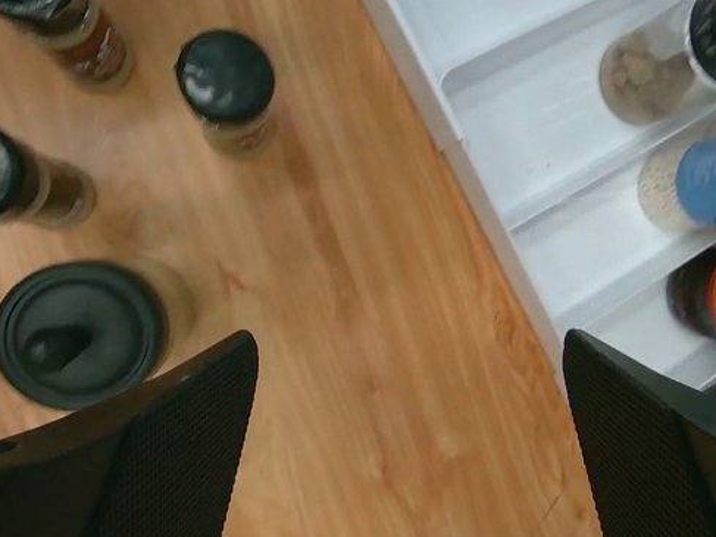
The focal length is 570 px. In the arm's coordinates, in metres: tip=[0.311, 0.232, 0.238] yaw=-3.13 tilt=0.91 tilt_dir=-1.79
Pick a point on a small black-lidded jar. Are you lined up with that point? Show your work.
Small black-lidded jar: at (224, 68)
Where the gripper would land if lowered straight down: (316, 304)
Error right in the picture: about -0.052 m
Error up in the picture: about 0.108 m
Picture right, in the arm's axes = (cos(yaw), sin(yaw)) = (cos(-3.13), sin(-3.13)) = (-1.000, -0.012)
Picture up, in the arm's axes = (-sin(yaw), cos(yaw)) = (0.012, -1.000)
Move = error right * picture right + error up * picture up = -0.052 * (-1.000, -0.012) + 0.108 * (0.012, -1.000) = (0.053, -0.107) m
New position = tip + move = (0.311, 0.232) + (0.053, -0.107) = (0.364, 0.125) m
Length of the move = sqrt(0.053^2 + (-0.107)^2) = 0.119 m
Lined up (within 0.02 m)? 0.119 >= 0.02, so no
